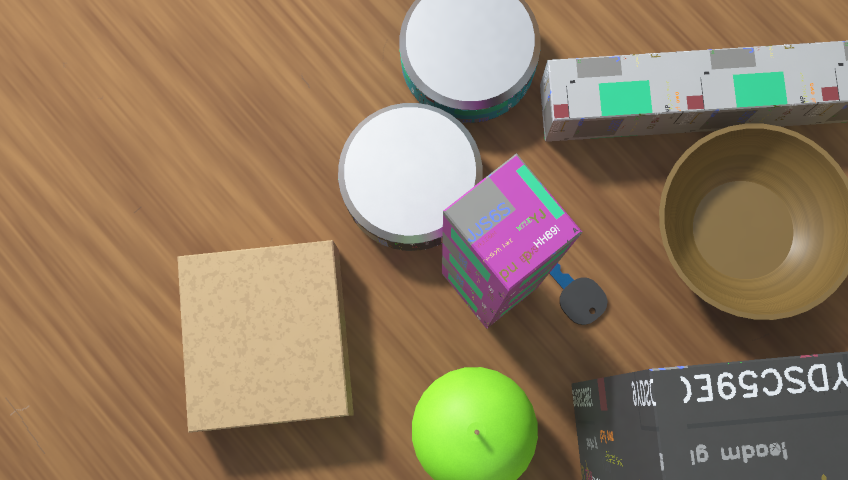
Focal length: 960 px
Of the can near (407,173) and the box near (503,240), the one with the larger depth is the can.
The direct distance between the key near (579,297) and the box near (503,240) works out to 7.7 in.
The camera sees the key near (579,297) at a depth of 22.8 in.
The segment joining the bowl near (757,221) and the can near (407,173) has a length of 8.5 in.
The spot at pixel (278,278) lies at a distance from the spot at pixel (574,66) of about 8.3 in.
